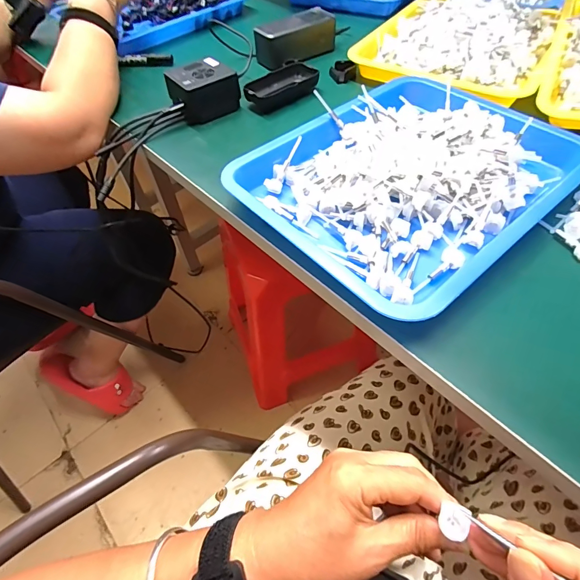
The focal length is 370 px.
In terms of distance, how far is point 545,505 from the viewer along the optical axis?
0.442m

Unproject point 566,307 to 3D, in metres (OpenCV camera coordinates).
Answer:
(0.228, 0.014, 0.310)

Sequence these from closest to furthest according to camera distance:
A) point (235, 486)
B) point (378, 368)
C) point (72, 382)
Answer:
point (235, 486) < point (378, 368) < point (72, 382)

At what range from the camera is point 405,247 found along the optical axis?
1.127 ft

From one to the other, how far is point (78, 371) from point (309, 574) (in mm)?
864

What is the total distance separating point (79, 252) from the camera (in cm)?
66.9

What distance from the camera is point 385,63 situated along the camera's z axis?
56.9 cm

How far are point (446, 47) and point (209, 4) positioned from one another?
46.4cm

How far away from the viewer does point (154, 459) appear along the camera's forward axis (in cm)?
39.0

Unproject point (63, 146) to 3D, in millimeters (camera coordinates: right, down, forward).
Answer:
(-298, -188, 492)

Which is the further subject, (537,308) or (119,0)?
(119,0)

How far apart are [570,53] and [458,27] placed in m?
0.149

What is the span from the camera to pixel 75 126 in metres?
0.490

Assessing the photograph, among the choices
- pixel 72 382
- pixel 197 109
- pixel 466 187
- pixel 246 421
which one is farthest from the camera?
pixel 246 421

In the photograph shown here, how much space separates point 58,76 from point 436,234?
1.707 ft

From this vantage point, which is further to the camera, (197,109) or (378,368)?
(378,368)

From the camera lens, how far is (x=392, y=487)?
22.1 cm

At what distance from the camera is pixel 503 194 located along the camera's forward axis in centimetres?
35.7

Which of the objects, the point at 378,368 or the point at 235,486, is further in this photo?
the point at 378,368

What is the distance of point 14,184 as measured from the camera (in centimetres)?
70.0

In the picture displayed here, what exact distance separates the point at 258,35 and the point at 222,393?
905 mm

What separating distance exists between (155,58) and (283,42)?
0.231 m

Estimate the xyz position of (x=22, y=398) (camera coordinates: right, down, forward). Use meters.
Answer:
(-0.785, 0.319, 1.097)
